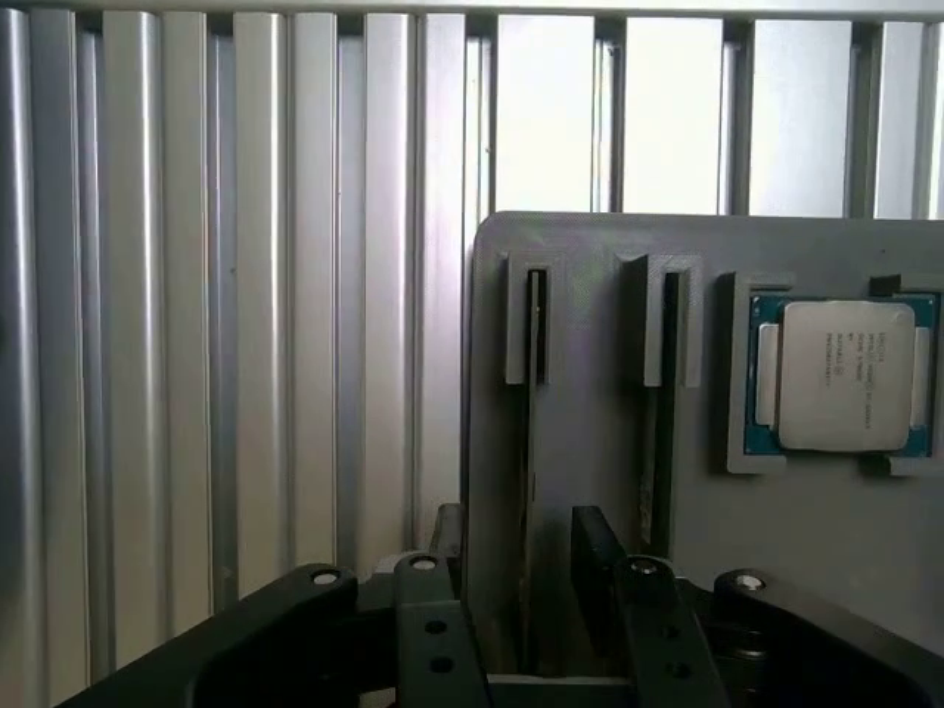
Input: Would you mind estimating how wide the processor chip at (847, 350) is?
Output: about 3.7 cm
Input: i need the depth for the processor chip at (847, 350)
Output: about 16.0 cm
